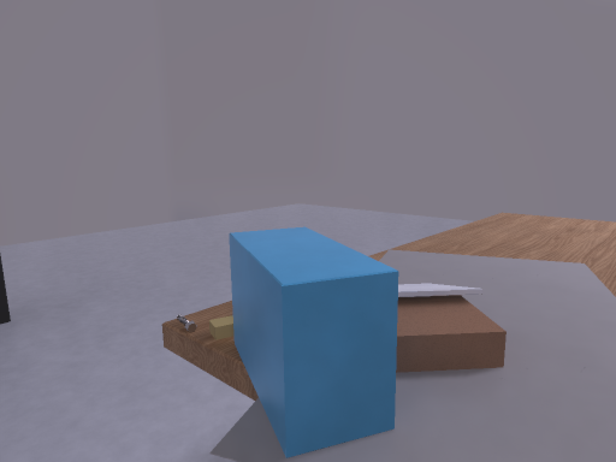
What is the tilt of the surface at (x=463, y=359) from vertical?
about 0 degrees
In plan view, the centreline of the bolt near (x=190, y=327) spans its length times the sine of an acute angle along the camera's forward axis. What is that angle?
about 53 degrees
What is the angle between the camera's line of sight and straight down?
about 79 degrees
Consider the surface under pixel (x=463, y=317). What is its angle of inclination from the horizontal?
about 0 degrees
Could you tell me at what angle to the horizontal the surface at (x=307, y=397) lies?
about 90 degrees
